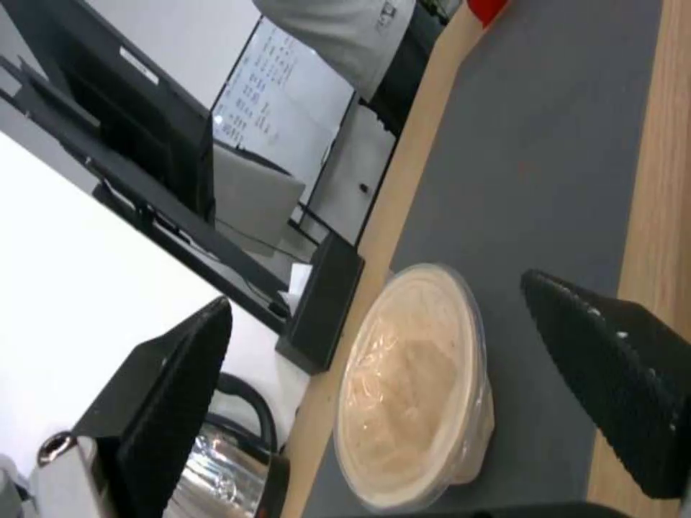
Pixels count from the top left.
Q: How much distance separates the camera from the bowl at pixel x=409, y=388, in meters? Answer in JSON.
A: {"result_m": 0.321}
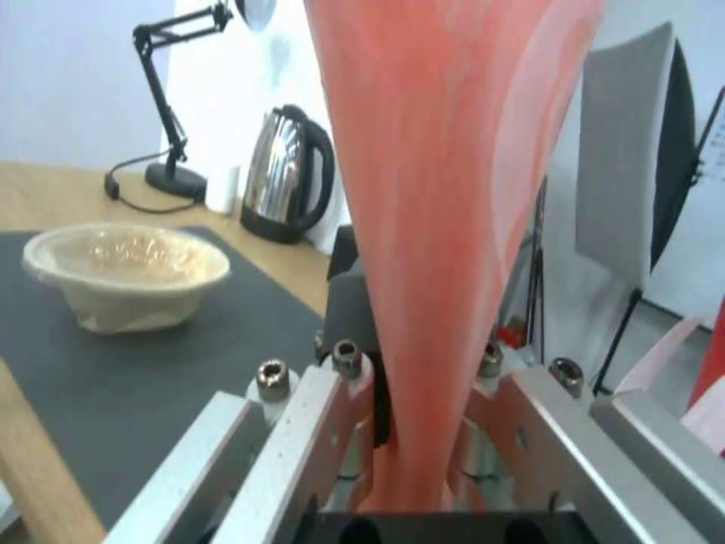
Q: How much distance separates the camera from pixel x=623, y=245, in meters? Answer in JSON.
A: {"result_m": 1.454}
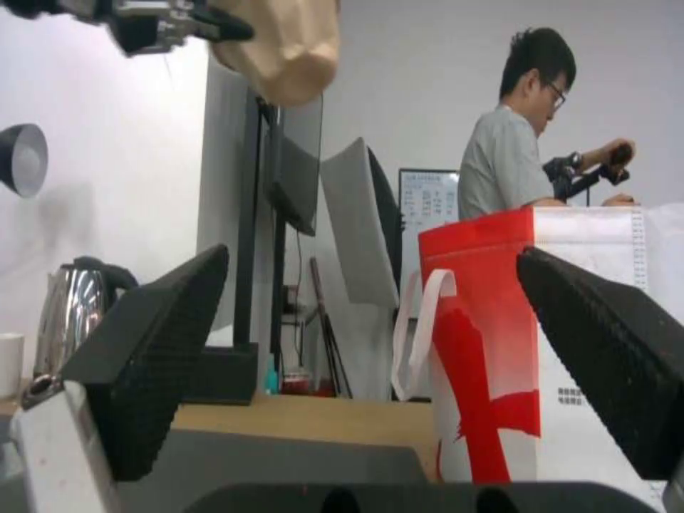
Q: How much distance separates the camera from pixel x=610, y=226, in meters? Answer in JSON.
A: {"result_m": 0.315}
